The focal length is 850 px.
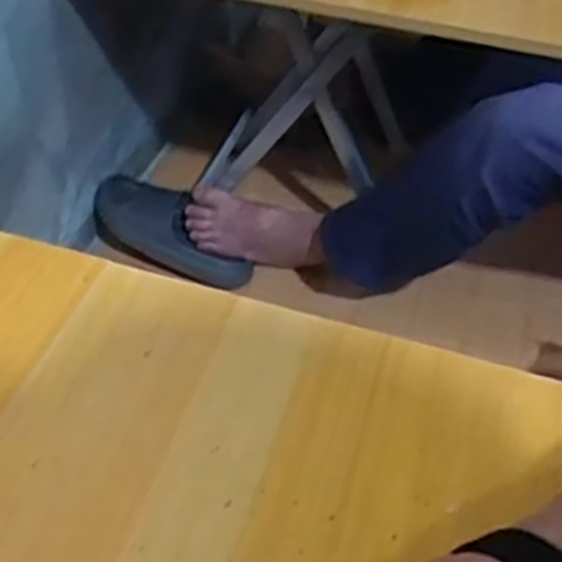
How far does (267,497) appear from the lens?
44.3cm

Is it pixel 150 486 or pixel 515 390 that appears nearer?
pixel 150 486

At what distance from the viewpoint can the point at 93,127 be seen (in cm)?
129.0

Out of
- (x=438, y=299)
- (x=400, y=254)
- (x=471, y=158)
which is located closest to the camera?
(x=471, y=158)

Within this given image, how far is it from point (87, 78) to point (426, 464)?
35.52 inches

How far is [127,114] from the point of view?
141.2 centimetres

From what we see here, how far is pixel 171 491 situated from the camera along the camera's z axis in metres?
0.438

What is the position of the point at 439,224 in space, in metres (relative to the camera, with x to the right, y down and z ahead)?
(0.199, -0.071, 1.084)

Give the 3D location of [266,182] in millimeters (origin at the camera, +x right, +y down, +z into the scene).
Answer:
(-27, -179, 1546)

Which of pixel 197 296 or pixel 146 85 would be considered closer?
pixel 197 296

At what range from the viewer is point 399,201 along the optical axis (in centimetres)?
106.5

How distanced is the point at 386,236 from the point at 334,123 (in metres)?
0.237

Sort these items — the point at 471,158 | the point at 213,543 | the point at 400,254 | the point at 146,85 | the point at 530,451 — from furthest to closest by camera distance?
the point at 146,85 > the point at 400,254 > the point at 471,158 > the point at 530,451 > the point at 213,543

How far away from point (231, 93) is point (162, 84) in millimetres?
136

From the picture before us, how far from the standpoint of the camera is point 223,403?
485 millimetres

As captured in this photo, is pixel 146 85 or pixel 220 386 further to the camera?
pixel 146 85

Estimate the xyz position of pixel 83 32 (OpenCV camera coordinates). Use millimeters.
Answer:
(-266, -335, 1125)

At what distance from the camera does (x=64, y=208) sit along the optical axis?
122.5 cm

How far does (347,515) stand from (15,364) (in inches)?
8.21

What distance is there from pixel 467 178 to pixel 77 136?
573 mm

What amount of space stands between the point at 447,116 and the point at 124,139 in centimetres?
60.8

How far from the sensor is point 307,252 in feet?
4.234

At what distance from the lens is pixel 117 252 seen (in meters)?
1.364
